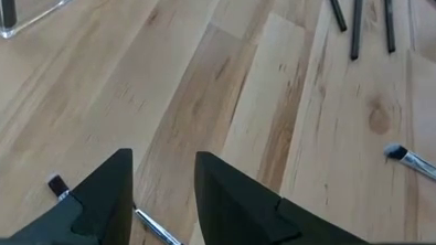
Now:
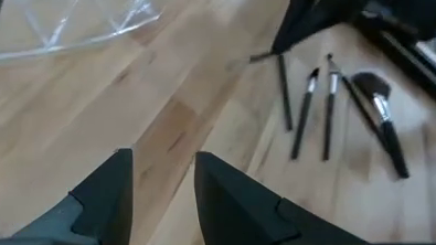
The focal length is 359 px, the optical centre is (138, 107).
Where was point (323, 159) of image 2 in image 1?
[389, 52]
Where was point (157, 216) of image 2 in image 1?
[219, 145]
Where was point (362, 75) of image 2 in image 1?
out of view
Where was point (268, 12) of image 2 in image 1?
out of view
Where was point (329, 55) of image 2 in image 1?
out of view
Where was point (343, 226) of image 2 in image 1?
[426, 116]
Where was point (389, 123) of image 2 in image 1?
out of view
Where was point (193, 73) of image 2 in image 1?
out of view
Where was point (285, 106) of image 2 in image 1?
[333, 6]
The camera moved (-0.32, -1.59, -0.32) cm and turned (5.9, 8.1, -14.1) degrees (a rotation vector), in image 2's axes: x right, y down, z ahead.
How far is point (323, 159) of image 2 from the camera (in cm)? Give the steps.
In image 1: (389, 52)
Lens distortion: small
Corrected for the turn = (389, 52) rotated by (-5.9, -8.1, 14.1) degrees = (321, 143)
Disparity in y = 143 - 159 = -16 px
Pixels from centre = 143 - 107 = 36 px
Depth = (focal length * move down - pixels from centre * move ahead) / disparity = (359 * (-1.59) - 36 * (-0.32)) / (-16) = (-570.81 - (-11.52)) / (-16) = -559.29 / (-16) = 35.0 cm
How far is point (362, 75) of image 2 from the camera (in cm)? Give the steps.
In image 1: out of view, so can't triangulate
Depth by eye: about 46.9 cm
